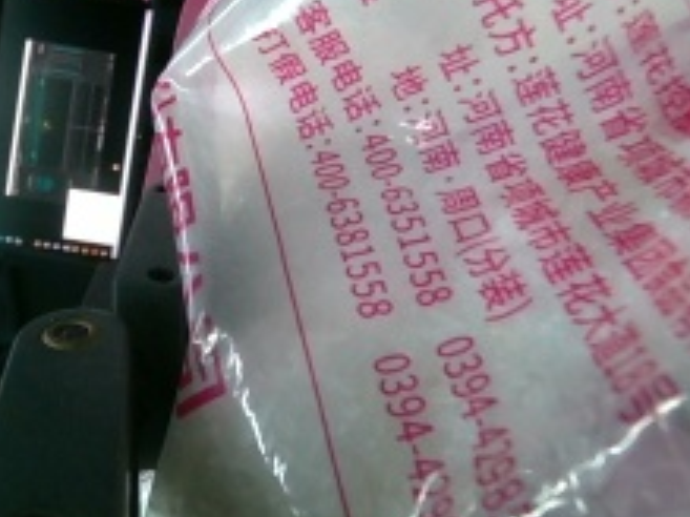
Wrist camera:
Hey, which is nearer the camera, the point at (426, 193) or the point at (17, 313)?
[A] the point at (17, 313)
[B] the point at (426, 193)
[B]

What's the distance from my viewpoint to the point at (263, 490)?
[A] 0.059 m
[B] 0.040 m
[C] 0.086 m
[C]

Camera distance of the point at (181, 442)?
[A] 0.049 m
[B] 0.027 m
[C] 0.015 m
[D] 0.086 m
[D]

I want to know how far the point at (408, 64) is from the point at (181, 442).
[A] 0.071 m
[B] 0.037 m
[A]

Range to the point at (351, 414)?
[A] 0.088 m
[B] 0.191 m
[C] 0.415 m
[A]

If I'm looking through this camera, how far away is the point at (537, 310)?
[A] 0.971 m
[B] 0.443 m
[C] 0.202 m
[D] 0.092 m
[D]

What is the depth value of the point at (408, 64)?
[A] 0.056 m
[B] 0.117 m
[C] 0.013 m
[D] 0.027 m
[B]

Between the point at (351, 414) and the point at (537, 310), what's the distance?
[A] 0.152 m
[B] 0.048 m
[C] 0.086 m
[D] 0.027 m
[D]

